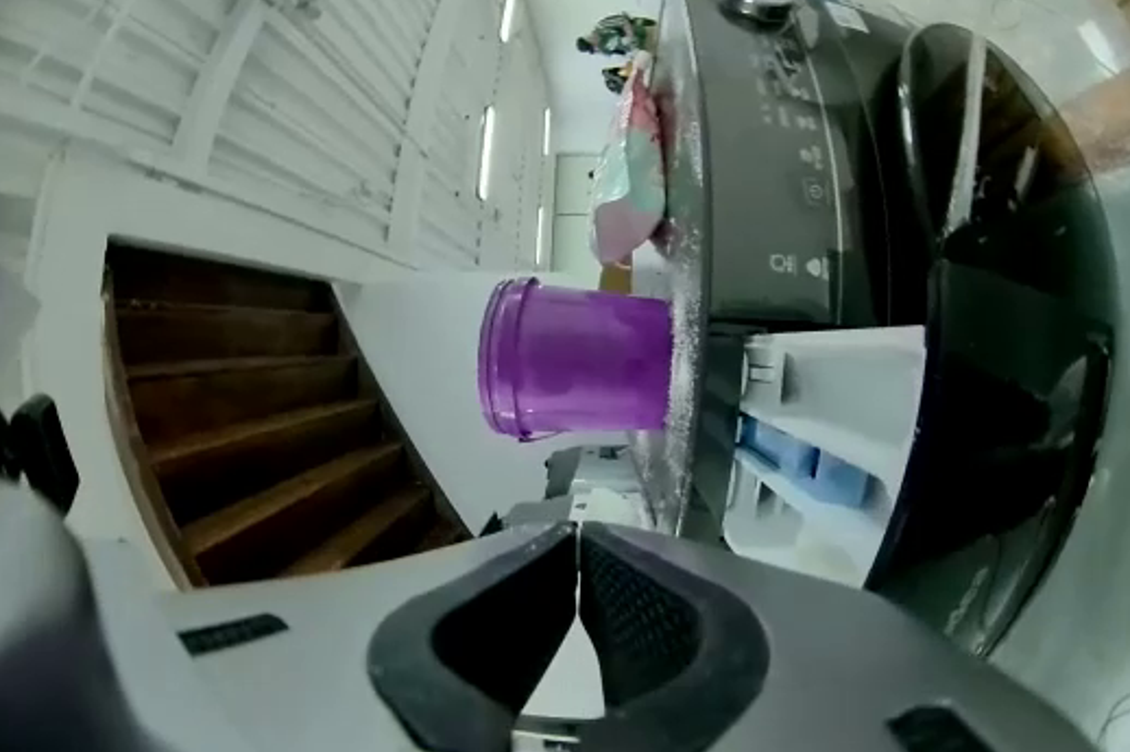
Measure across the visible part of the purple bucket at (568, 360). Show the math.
Real size ≈ 13.0 cm
Edge pixels: (574, 290), (574, 430)
Size in the image = 430 - 290 = 140 px
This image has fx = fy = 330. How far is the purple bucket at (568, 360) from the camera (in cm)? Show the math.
Depth = focal length · real size / size in the image = 330 · 13.0 / 140 = 30.6 cm
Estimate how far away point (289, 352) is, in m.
1.272
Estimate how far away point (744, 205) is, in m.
0.190
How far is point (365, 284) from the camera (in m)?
1.690
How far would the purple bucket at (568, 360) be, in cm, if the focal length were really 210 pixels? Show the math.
Depth = focal length · real size / size in the image = 210 · 13.0 / 140 = 19.5 cm
